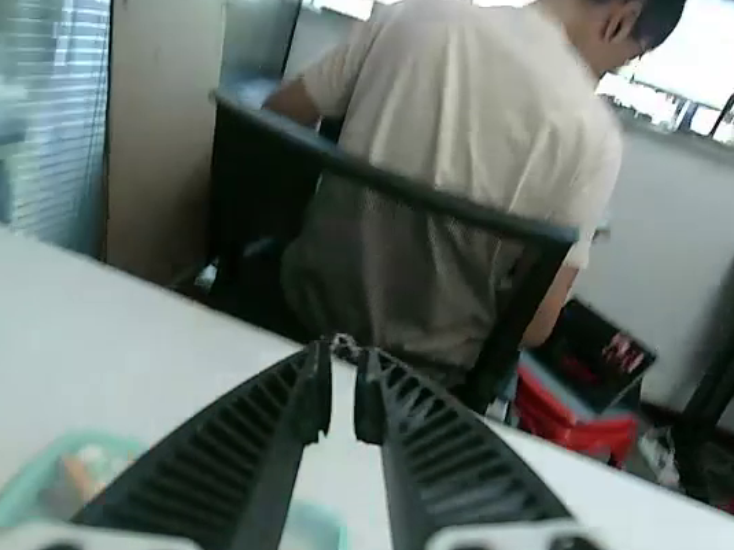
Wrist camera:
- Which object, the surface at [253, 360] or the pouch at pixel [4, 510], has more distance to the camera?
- The surface at [253, 360] sits farther back.
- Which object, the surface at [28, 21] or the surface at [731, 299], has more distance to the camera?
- The surface at [731, 299] sits farther back.
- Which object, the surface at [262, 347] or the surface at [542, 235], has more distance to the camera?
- The surface at [542, 235] sits farther back.
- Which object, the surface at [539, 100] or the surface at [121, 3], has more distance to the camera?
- The surface at [121, 3] sits farther back.
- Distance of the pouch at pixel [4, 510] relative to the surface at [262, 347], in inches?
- My estimate is 11.3 inches.
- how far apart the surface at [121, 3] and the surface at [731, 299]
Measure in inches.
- My estimate is 98.2 inches.
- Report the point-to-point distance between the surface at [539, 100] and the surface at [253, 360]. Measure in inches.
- About 22.7 inches.
